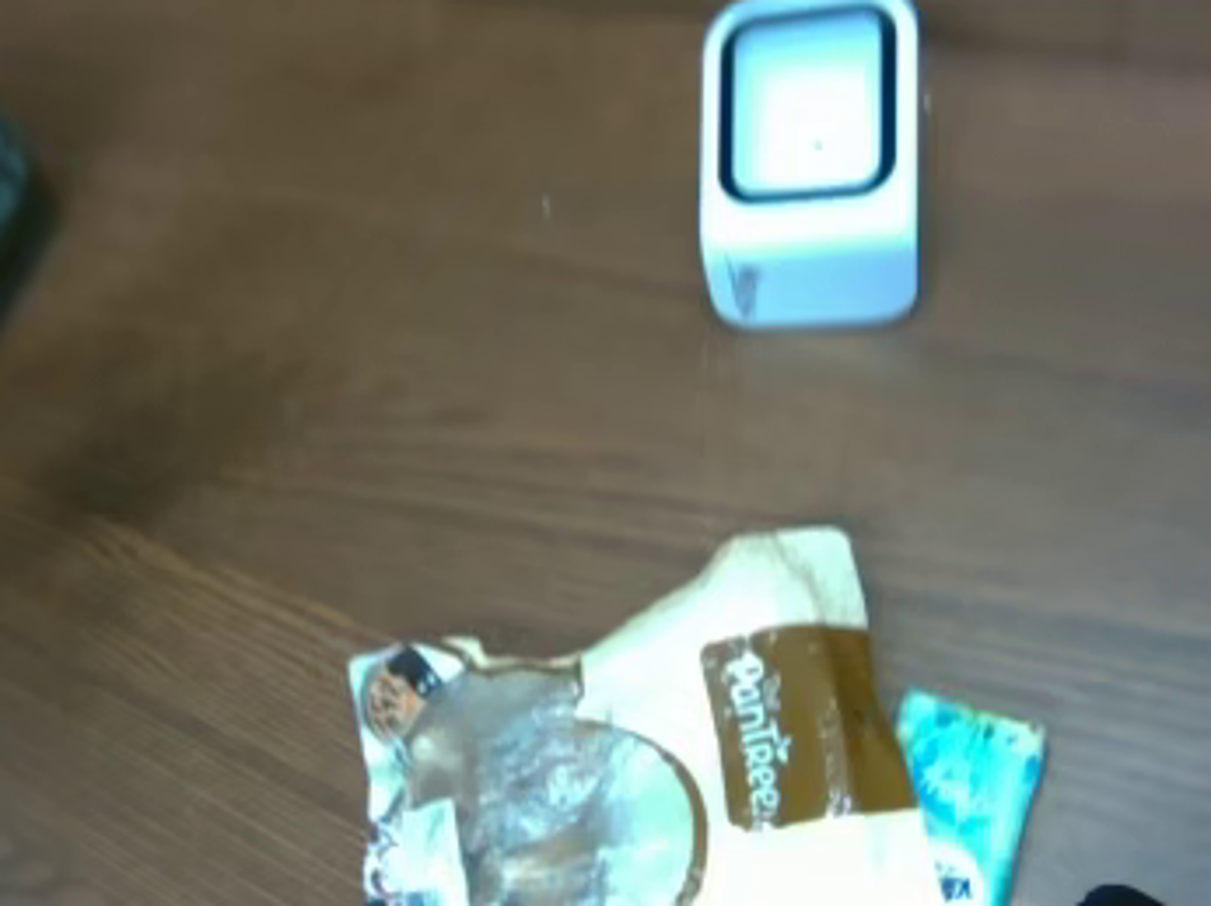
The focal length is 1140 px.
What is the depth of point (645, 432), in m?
0.526
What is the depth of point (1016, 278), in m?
0.495
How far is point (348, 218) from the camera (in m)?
0.639
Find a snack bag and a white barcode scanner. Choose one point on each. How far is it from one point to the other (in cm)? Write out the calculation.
Snack bag: at (649, 788), depth ≈ 40.7 cm
White barcode scanner: at (813, 43), depth ≈ 47.1 cm
Offset in the image plane ≈ 30.5 cm
Depth offset = 47.1 - 40.7 = 6.4 cm
Straight-line distance = √(offset in the image plane² + depth offset²) = √(30.5² + 6.4²) = 31.2 cm
